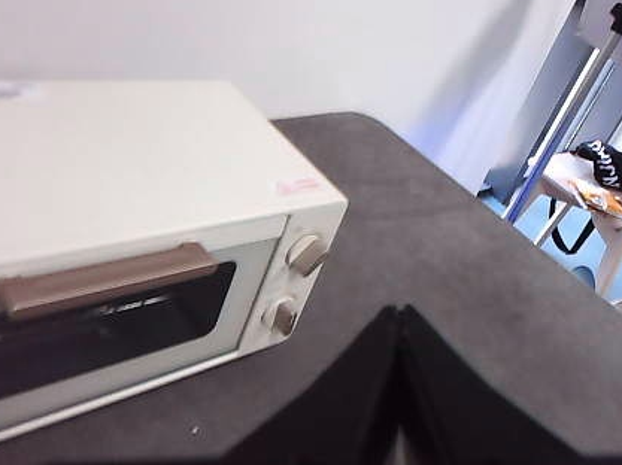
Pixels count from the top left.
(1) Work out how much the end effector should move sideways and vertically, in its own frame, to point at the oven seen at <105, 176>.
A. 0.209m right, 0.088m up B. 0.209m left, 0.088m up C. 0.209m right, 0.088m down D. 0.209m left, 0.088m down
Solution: D
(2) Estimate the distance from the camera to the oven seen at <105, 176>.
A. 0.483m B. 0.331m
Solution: A
